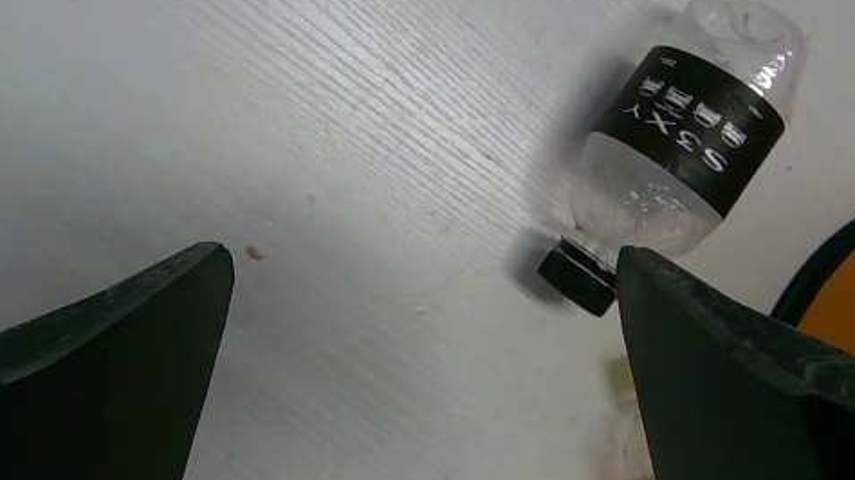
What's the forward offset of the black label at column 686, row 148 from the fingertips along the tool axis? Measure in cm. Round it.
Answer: 9 cm
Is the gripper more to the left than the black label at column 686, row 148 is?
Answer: yes
